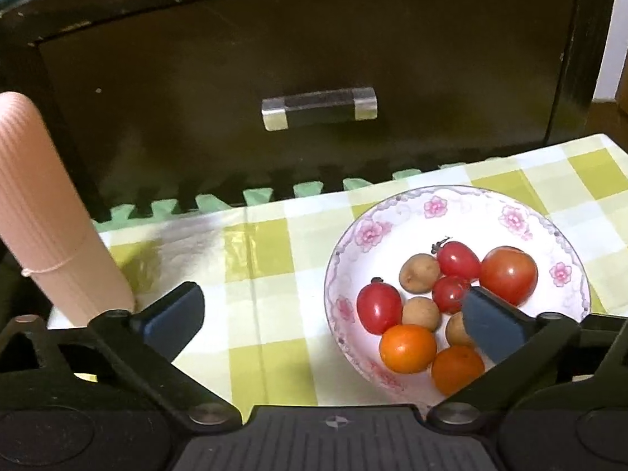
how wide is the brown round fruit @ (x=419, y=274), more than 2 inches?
no
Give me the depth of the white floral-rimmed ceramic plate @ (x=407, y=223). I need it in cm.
Somewhere near 32.7 centimetres.
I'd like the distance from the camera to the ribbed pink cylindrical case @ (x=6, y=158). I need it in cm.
Close to 16.2 centimetres.
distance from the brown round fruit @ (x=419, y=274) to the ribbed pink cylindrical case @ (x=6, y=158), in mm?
I get 261 millimetres.
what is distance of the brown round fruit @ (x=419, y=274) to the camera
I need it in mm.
Maybe 277 millimetres.
